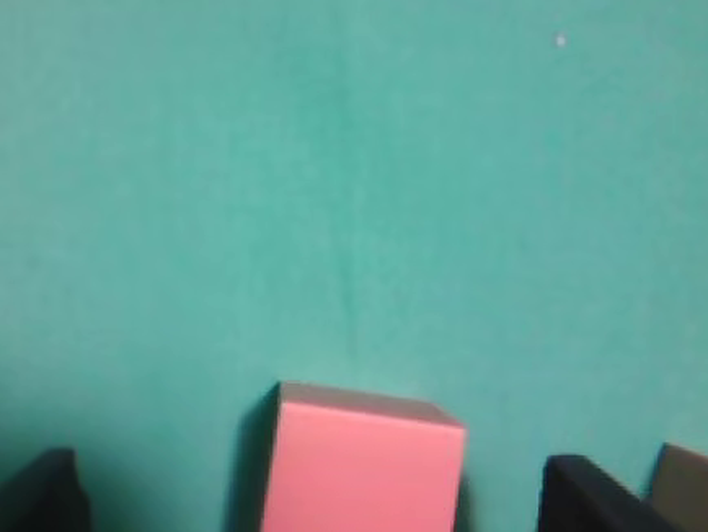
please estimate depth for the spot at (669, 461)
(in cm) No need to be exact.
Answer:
16 cm.
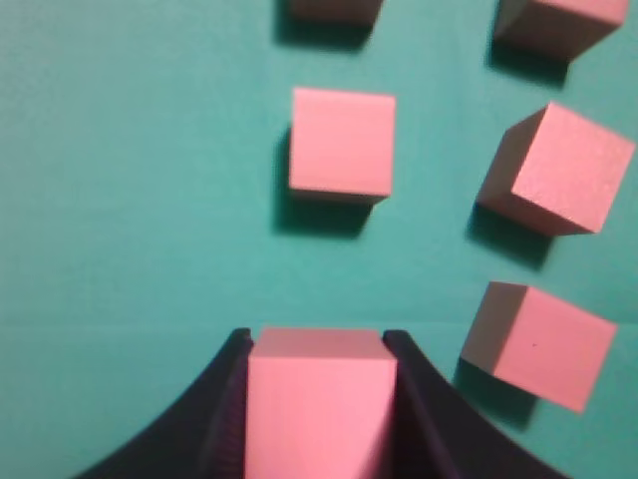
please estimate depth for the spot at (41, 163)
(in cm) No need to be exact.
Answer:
17 cm.
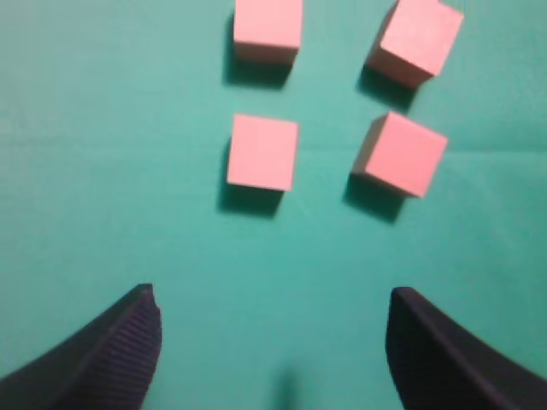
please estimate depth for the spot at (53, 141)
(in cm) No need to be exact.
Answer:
21 cm.
